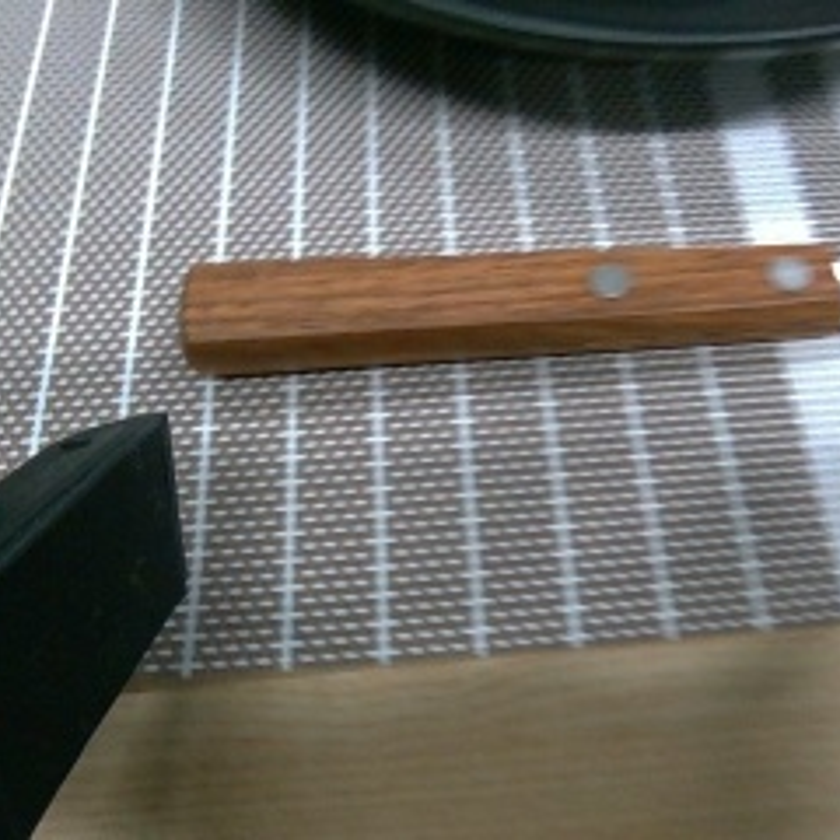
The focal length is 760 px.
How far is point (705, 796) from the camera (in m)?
0.092
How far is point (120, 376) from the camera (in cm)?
11.6
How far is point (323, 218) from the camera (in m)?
0.127
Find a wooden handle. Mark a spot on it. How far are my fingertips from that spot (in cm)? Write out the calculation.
Where the fingertips would meet: at (538, 463), depth ≈ 11.2 cm
Wooden handle: at (281, 316), depth ≈ 10.6 cm
Ahead = object depth - fingertip depth = 10.6 - 11.2 = -0.6 cm
Right of the fingertips ≈ -3.6 cm
Down from the fingertips ≈ -2.1 cm
Distance = √(ahead² + right² + down²) = √((-0.6)² + (-3.6)² + (-2.1)²) = 4.2 cm
